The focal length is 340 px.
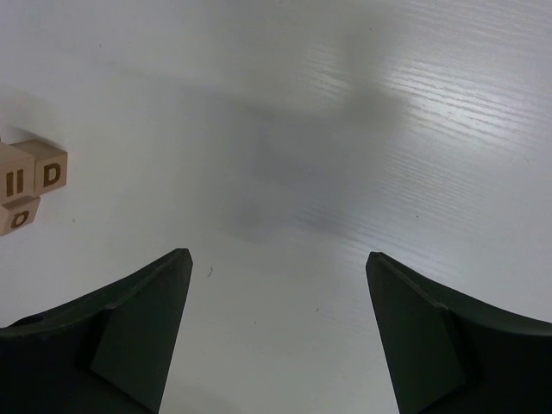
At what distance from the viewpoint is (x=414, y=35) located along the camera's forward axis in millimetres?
183

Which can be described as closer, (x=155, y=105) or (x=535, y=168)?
(x=535, y=168)

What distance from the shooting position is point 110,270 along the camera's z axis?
0.980 feet

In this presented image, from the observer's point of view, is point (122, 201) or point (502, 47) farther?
point (122, 201)

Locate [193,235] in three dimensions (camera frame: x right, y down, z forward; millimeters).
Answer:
(-69, 19, 266)

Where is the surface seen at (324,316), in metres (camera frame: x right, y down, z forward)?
(0.033, 0.083, 0.267)

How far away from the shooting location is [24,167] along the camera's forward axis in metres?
0.229

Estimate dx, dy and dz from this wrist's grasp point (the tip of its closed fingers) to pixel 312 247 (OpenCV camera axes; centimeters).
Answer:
(2.5, 0.4, 9.7)

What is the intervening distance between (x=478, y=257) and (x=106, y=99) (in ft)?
0.906

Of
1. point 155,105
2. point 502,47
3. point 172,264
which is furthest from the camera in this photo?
point 155,105

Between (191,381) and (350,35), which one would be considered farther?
(191,381)

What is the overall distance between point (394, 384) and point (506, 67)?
17.1 centimetres

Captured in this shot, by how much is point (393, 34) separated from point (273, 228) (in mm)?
143

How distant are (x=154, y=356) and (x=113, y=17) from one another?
0.699 feet

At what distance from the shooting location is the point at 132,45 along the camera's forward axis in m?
0.219

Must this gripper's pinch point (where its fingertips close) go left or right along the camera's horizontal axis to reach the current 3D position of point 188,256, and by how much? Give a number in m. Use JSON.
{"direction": "left", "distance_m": 0.038}

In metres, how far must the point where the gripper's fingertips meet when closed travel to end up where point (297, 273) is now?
0.112

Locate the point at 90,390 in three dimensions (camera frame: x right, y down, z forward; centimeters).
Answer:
(-4.1, 3.9, 7.2)

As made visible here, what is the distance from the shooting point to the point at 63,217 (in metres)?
0.288

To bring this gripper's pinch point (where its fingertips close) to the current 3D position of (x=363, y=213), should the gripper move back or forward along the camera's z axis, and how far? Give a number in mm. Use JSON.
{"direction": "forward", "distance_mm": 79}

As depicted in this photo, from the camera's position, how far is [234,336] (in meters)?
0.296

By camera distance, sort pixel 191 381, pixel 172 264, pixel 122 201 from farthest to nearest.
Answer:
pixel 191 381 > pixel 122 201 > pixel 172 264

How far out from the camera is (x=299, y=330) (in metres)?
0.277

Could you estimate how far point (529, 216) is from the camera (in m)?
0.204

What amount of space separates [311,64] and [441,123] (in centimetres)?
8.3

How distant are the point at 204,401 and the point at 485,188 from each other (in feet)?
1.040

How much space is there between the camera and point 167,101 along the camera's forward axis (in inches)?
9.00
